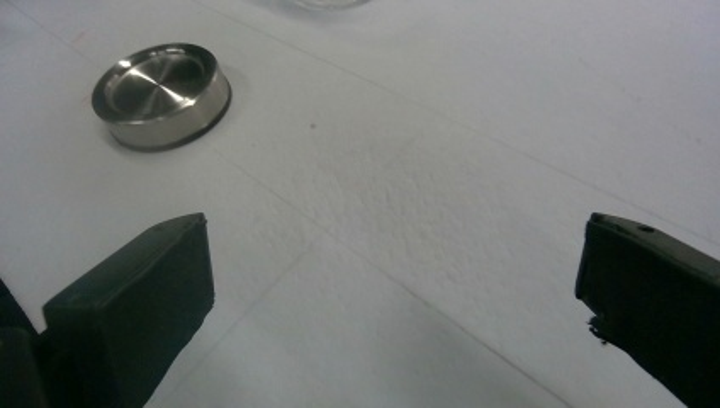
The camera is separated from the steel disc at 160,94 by 20.4 centimetres.
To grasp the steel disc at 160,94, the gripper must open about 6.7 centimetres.
